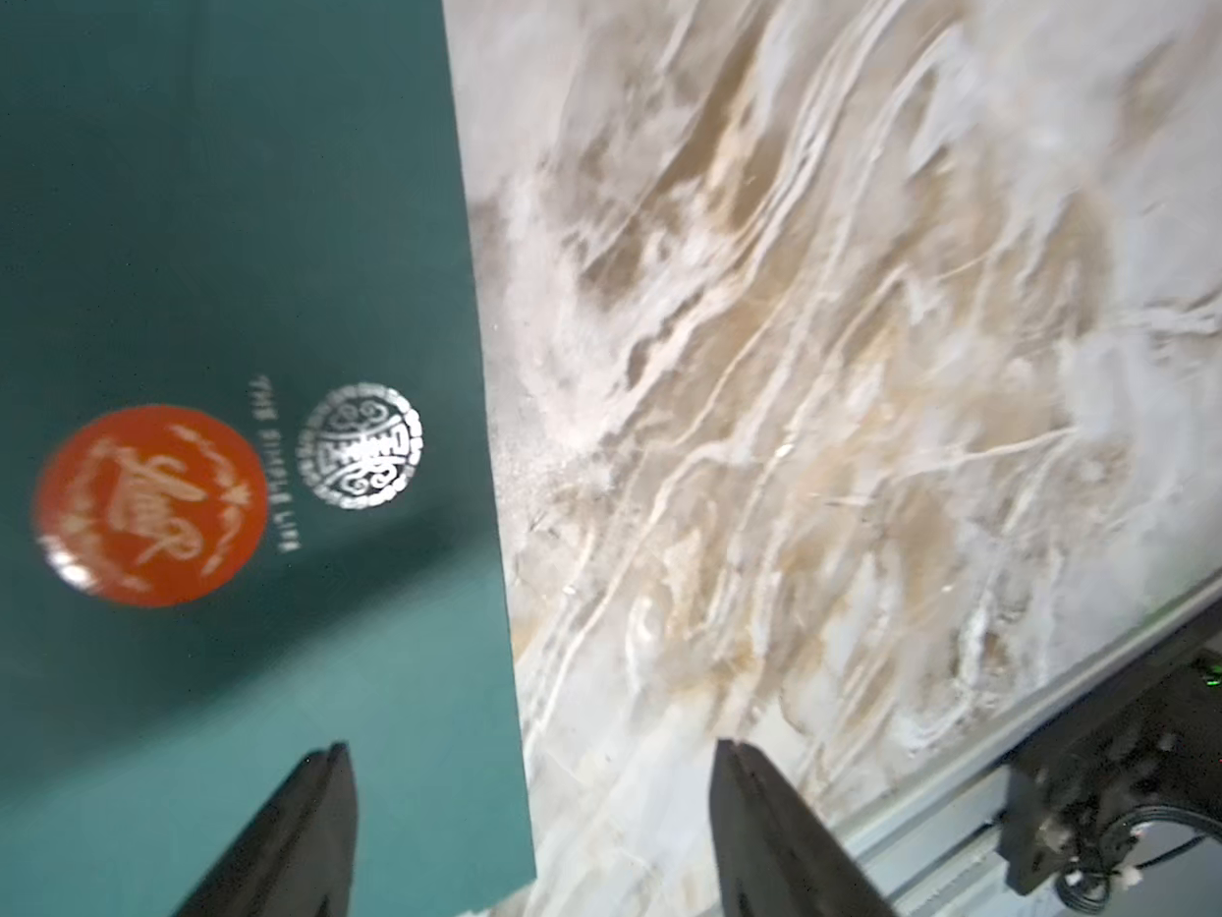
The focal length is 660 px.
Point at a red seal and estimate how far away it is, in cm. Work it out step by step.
Location: (149, 490)
Edge pixels: (150, 406), (150, 605)
Size in pixels = 605 − 406 = 199 px
Actual size ≈ 3.0 cm
Distance = focal length × actual size / size in pixels = 660 × 3.0 / 199 = 9.9 cm
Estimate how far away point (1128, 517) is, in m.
0.238
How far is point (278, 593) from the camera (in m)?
0.112
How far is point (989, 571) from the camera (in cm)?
20.8
